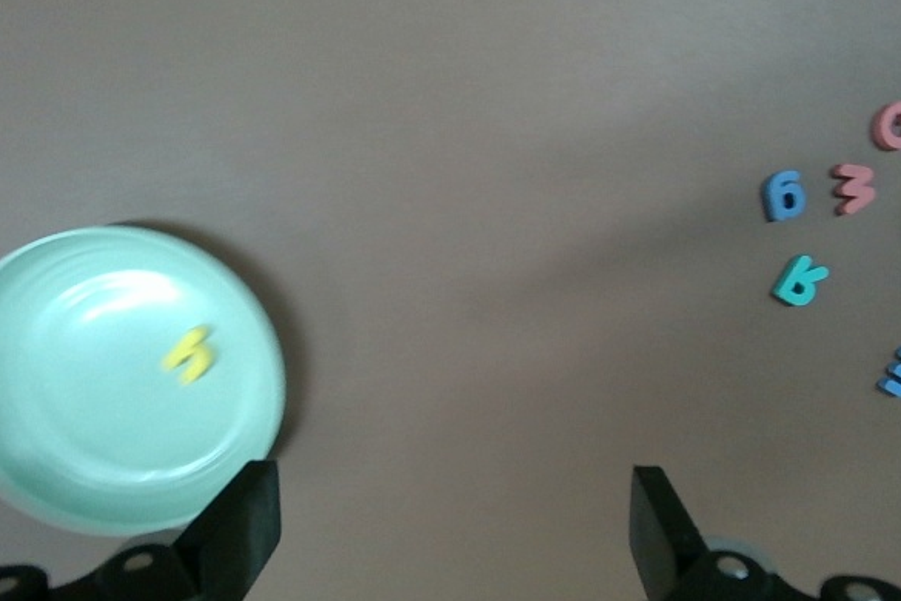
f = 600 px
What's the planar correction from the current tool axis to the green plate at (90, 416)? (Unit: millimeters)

259 to the left / 56 down

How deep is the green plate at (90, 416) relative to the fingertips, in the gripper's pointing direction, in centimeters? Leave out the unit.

22.4

